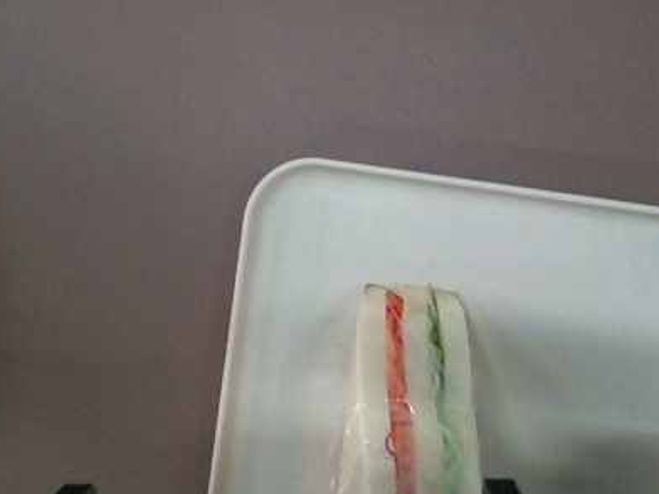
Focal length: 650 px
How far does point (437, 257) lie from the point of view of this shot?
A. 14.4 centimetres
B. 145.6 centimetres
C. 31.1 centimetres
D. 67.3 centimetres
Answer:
C.
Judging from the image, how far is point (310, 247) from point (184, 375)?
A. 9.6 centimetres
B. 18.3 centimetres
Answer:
A.
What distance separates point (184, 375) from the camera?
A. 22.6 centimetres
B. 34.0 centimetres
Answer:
B.
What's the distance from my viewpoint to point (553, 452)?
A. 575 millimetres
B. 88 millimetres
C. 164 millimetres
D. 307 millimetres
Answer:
D.
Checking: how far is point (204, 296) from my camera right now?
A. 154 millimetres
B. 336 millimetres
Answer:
B.
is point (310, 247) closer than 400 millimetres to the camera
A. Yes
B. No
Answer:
A.
